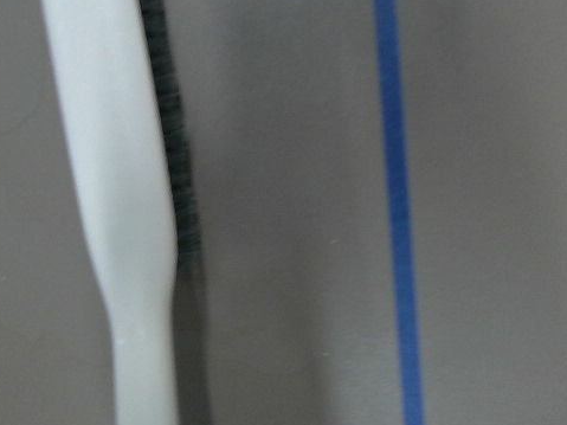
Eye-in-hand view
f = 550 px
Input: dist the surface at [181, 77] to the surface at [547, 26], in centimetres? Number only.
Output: 16.0
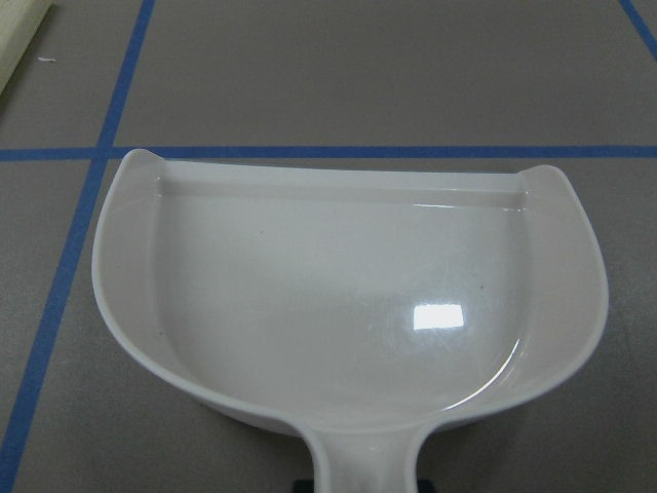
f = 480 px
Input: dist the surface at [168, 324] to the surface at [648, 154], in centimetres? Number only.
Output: 30.3
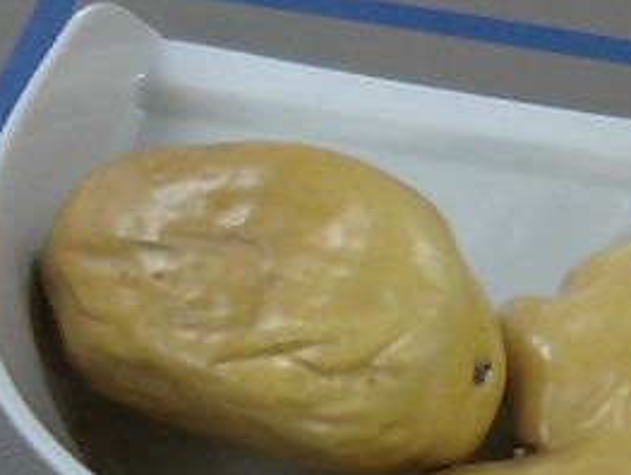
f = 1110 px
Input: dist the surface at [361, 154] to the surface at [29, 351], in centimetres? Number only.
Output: 9.6
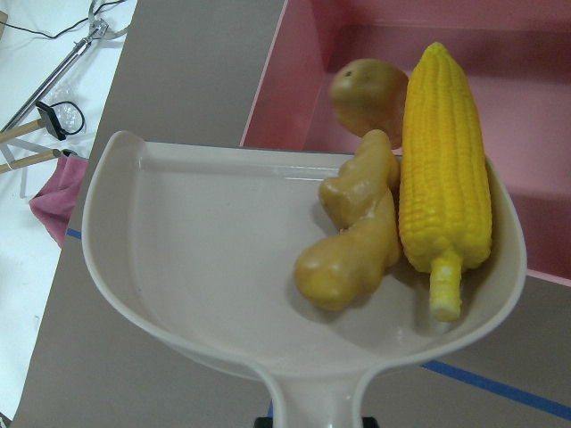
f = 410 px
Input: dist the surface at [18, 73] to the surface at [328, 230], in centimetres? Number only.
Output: 110.5
